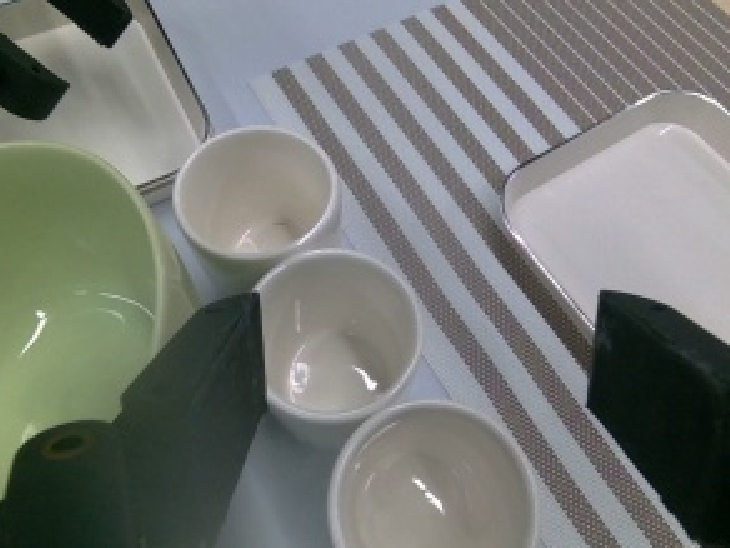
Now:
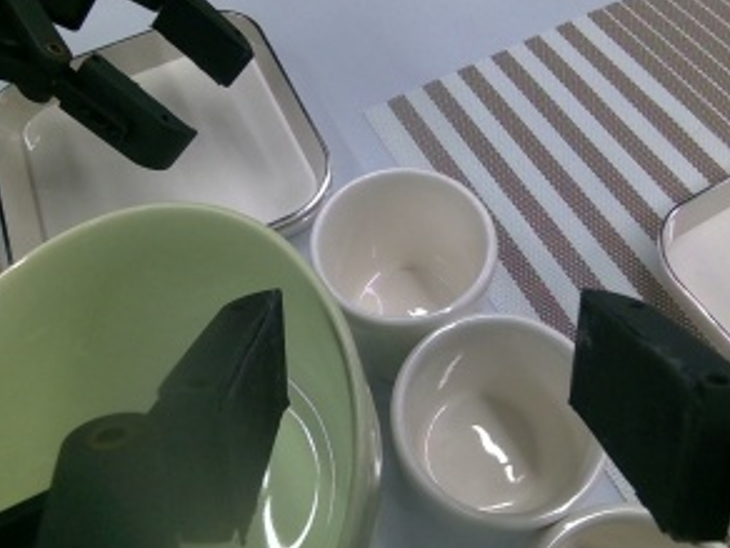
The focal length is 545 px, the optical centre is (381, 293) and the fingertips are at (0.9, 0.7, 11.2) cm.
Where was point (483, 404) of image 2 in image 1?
[341, 340]
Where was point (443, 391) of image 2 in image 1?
[302, 330]
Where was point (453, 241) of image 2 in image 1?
[310, 191]
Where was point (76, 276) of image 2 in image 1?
out of view
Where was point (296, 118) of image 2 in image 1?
[179, 83]
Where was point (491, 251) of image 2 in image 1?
[332, 195]
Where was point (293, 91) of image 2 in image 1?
[176, 57]
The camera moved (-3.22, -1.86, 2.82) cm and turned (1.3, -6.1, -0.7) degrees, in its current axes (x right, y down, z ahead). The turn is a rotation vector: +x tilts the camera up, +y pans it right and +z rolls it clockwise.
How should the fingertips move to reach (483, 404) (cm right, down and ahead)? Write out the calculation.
In image 1: (341, 340)
Lens distortion: small
Corrected for the turn = (341, 340) rotated by (-1.3, 6.1, 0.7) degrees = (398, 352)
Disparity in x = 398 − 483 = -85 px
Pixels from centre = 398 − 381 = 17 px
Depth = (focal length × move right − pixels from centre × move ahead) ÷ disparity = (545 × (-3.22) − 17 × 2.82) ÷ (-85) = (-1754.9 − 47.94) ÷ (-85) = -1802.84 ÷ (-85) = 21.2 cm
Right of the camera = (x − centre x) × depth ÷ focal length = (483 − 381) × 21.2 ÷ 545 = 4.0 cm
Down from the camera = (y − centre y) × depth ÷ focal length = (404 − 293) × 21.2 ÷ 545 = 4.3 cm
From the fingertips = (right, down, depth) − fingertips = (4.0, 4.3, 21.2) − (0.9, 0.7, 11.2) = (3.1, 3.6, 10.0) cm
Is that point where the fingertips would close? no
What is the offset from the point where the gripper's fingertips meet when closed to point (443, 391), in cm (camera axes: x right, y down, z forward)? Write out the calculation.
In image 1: (302, 330)
Lens distortion: small
Corrected for the turn = (302, 330) rotated by (-1.3, 6.1, 0.7) degrees = (360, 341)
Disparity in x = 360 − 443 = -83 px
Pixels from centre = 360 − 381 = -21 px
Depth = (focal length × move right − pixels from centre × move ahead) ÷ disparity = (545 × (-3.22) − (-21) × 2.82) ÷ (-83) = (-1754.9 − (-59.22)) ÷ (-83) = -1695.68 ÷ (-83) = 20.4 cm
Right of the camera = (x − centre x) × depth ÷ focal length = (443 − 381) × 20.4 ÷ 545 = 2.3 cm
Down from the camera = (y − centre y) × depth ÷ focal length = (391 − 293) × 20.4 ÷ 545 = 3.7 cm
From the fingertips = (right, down, depth) − fingertips = (2.3, 3.7, 20.4) − (0.9, 0.7, 11.2) = (1.4, 3.0, 9.2) cm
Is that point where the fingertips would close? no
